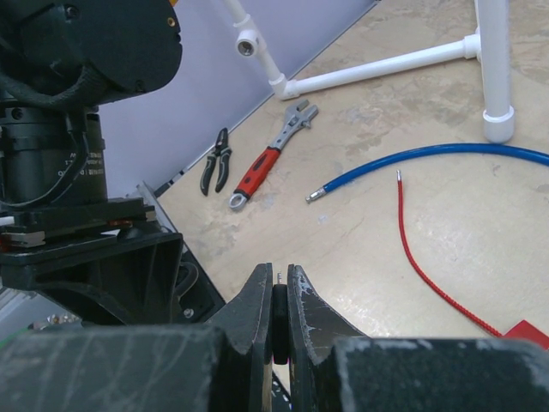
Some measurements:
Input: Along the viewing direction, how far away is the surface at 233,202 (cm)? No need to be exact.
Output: 64 centimeters.
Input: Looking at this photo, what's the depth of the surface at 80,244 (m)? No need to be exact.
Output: 0.19 meters.
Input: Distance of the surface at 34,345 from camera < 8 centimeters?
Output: Yes.
